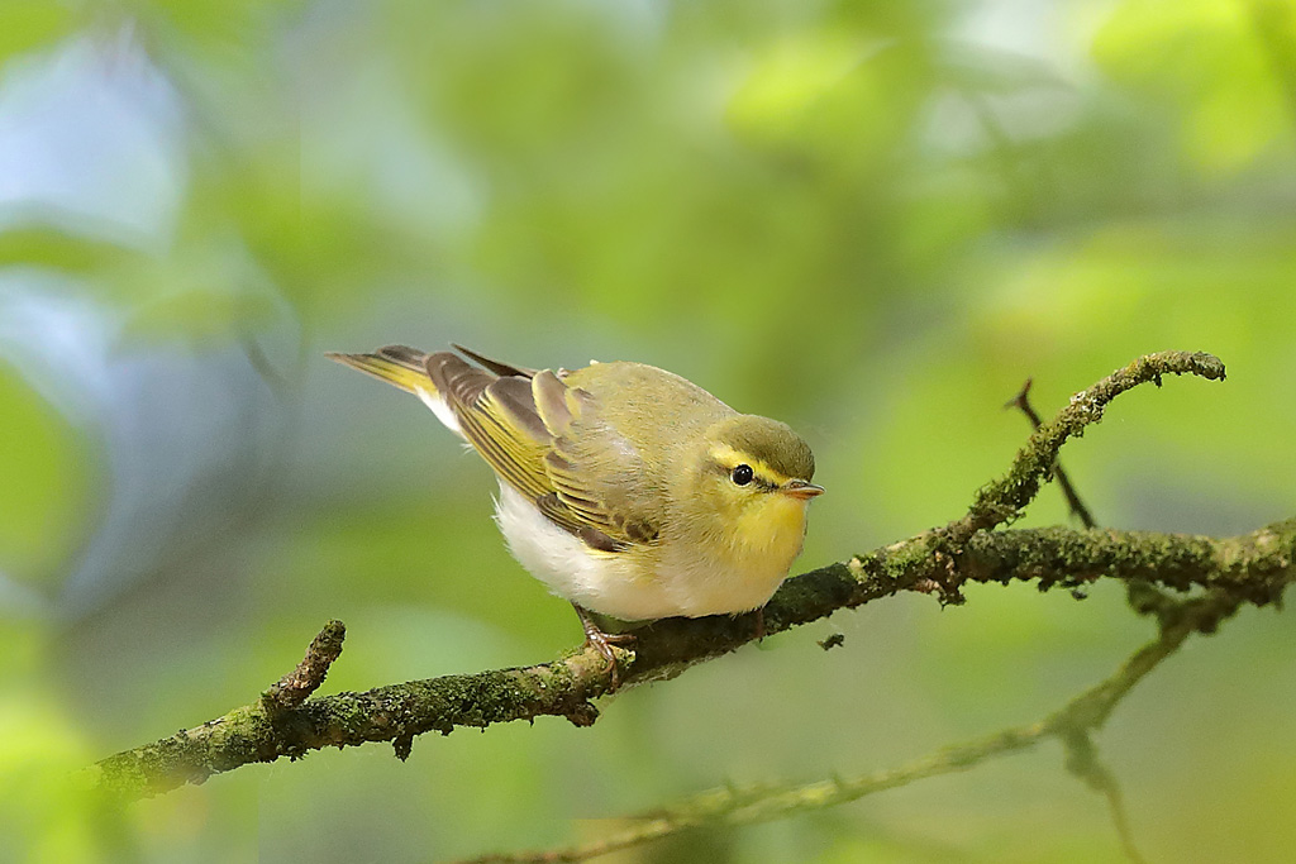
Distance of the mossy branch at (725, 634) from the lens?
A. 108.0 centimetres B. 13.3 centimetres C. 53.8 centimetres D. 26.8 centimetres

D

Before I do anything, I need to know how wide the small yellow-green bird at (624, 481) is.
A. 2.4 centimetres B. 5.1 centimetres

B

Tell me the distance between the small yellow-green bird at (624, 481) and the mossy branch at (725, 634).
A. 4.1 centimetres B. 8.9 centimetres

A

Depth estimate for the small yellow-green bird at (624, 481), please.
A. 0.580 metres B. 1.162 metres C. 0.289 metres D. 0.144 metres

C

